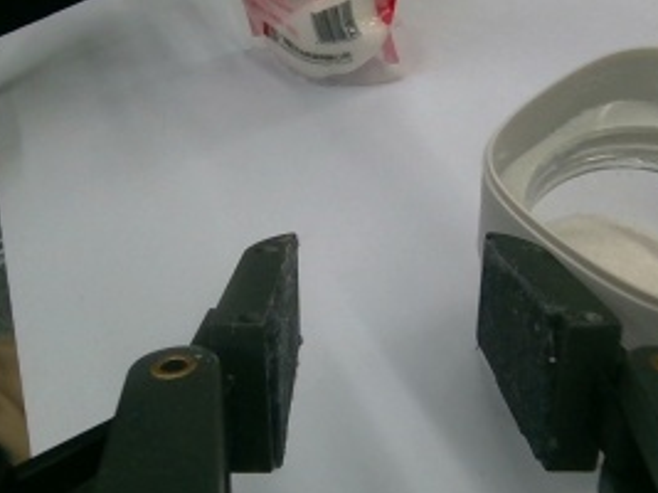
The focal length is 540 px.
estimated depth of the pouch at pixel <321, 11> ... 28.8 centimetres
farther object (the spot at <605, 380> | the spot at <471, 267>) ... the spot at <471, 267>
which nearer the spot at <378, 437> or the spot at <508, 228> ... the spot at <508, 228>
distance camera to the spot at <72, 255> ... 29.4 centimetres
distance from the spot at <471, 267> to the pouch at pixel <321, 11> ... 16.1 centimetres
